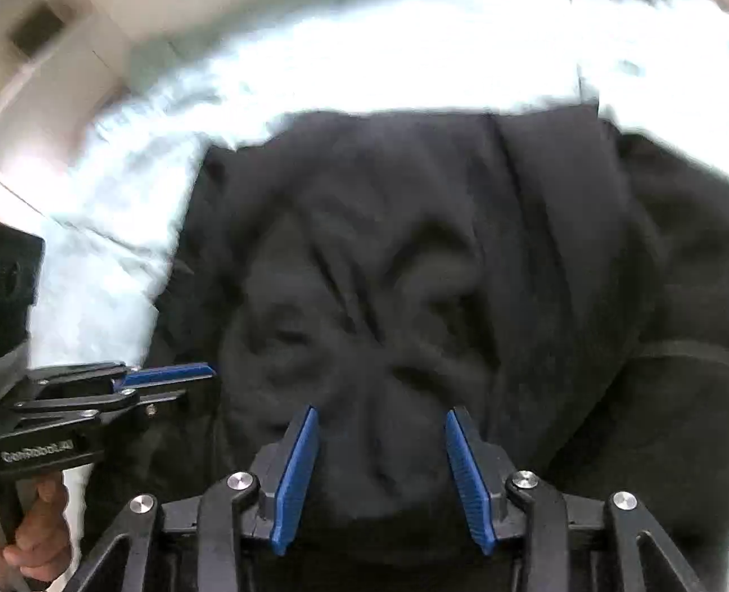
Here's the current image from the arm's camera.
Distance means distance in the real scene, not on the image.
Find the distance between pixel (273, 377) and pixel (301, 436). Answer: approximately 7.4 centimetres
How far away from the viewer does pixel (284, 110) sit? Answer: approximately 37.5 centimetres
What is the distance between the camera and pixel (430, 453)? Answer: approximately 13.5 centimetres
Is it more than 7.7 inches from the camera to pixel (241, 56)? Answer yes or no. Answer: yes
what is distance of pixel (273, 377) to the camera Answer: approximately 16.5 centimetres
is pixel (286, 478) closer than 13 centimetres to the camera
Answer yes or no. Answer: yes
